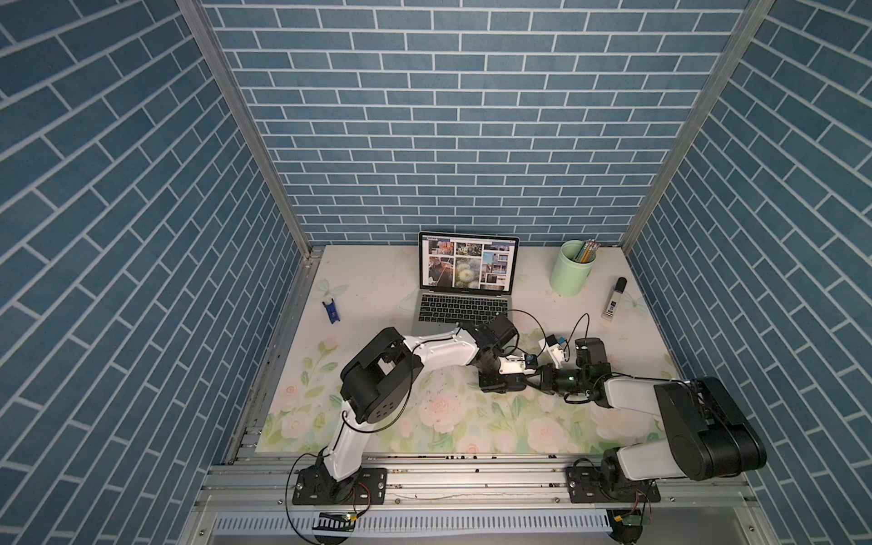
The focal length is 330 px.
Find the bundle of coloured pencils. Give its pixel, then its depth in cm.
(587, 253), 100.6 cm
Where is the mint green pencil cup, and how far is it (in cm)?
(569, 278), 105.9 cm
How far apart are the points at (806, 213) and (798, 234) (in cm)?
4.0
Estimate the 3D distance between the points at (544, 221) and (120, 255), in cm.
108.6
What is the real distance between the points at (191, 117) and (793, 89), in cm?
124.0
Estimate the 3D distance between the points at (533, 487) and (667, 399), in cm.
43.5
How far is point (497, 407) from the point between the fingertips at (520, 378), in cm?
9.7
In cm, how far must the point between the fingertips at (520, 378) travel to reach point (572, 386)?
14.1
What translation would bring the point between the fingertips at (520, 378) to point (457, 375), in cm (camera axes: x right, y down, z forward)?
-16.7, 0.2, 3.3
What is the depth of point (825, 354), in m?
0.600
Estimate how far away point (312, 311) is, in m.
1.059
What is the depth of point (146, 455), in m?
0.610
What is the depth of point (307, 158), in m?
0.989
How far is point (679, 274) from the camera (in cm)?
98.2
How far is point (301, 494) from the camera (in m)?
0.738
